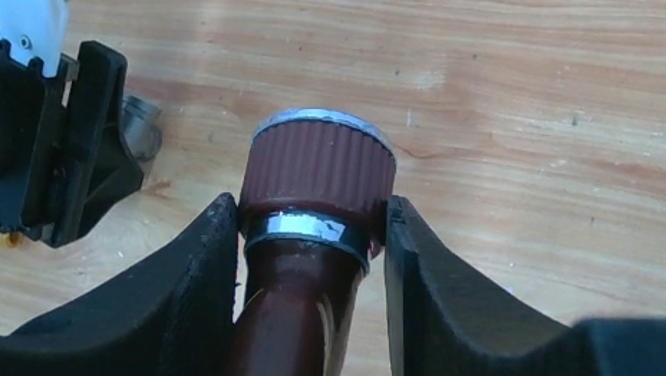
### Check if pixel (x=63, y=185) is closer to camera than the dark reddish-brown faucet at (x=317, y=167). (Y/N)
N

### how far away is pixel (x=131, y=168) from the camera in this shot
0.352 meters

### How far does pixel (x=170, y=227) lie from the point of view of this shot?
0.378 meters

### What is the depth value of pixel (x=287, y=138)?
0.142 meters

